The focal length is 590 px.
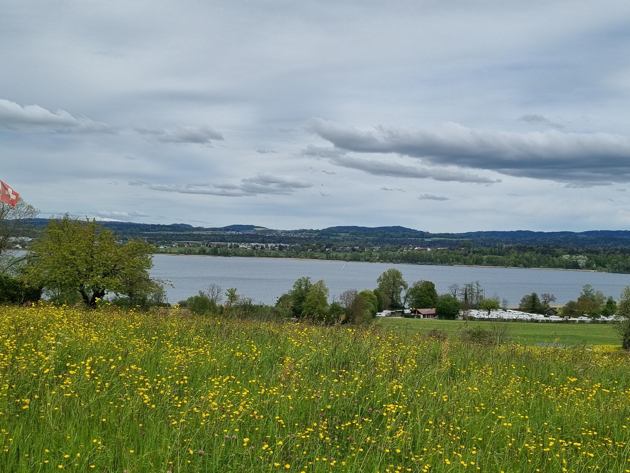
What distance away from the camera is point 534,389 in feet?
27.6

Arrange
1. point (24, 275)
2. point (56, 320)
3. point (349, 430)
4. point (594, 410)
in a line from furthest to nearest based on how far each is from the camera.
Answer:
point (24, 275) > point (56, 320) > point (594, 410) > point (349, 430)

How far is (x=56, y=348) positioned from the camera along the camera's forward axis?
7.85 meters

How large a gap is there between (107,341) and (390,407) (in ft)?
15.6

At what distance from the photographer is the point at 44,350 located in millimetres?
7855

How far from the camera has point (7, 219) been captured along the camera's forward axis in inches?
2119

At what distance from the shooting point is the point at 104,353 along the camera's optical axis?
8.17m

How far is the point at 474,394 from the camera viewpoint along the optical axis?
24.2 ft

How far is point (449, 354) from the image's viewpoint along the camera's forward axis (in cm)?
1048

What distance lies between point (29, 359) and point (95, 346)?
4.11ft

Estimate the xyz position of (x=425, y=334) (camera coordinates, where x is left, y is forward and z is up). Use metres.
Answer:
(-2.62, 13.69, -2.31)

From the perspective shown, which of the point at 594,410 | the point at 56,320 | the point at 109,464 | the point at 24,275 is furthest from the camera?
the point at 24,275

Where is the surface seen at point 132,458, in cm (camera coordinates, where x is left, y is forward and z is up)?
(144, 484, -176)

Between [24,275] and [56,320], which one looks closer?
[56,320]

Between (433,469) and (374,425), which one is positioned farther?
(374,425)

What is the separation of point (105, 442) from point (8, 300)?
3196cm

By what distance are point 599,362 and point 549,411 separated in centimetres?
470

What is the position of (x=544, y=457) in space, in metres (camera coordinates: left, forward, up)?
(-2.27, 5.60, -2.18)

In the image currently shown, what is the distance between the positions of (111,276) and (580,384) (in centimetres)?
3646

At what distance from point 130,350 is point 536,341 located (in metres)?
10.2

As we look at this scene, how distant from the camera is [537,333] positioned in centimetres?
5840

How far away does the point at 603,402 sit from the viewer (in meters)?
7.59
